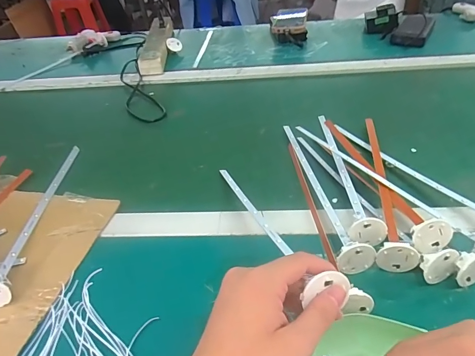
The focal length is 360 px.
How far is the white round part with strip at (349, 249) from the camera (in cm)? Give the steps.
Opposite edges: (283, 127), (374, 259)
Physical span: about 20.8 cm
Span in pixels = sqrt((374 - 283)^2 + (259 - 127)^2) = 160 px
Distance from the camera = focal length * physical span / span in pixels = 360 * 20.8 / 160 = 46.8 cm
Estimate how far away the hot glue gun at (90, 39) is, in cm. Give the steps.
Opposite edges: (67, 44), (120, 33)
Physical span: about 14.6 cm
Span in pixels = sqrt((120 - 67)^2 + (44 - 33)^2) = 54 px
Distance from the camera = focal length * physical span / span in pixels = 360 * 14.6 / 54 = 97.3 cm
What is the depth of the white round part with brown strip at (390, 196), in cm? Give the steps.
Opposite edges: (372, 119), (397, 242)
Physical span: about 15.9 cm
Span in pixels = sqrt((397 - 372)^2 + (242 - 119)^2) = 126 px
Distance from the camera = focal length * physical span / span in pixels = 360 * 15.9 / 126 = 45.4 cm
